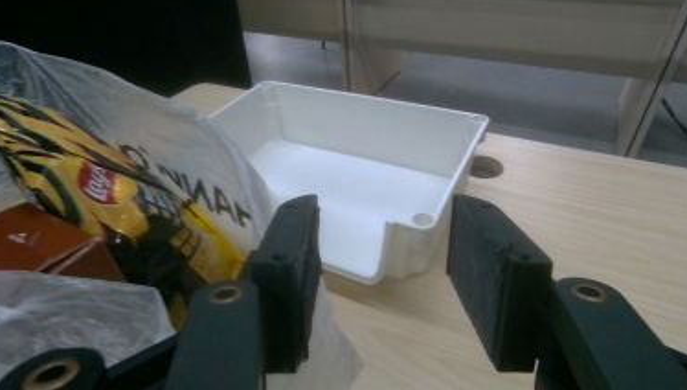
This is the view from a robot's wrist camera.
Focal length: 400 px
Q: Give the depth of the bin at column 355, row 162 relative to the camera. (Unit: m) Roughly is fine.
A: 0.5
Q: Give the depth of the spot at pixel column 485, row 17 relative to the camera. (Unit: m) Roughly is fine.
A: 1.5
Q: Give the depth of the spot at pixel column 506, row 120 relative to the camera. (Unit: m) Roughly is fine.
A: 1.9
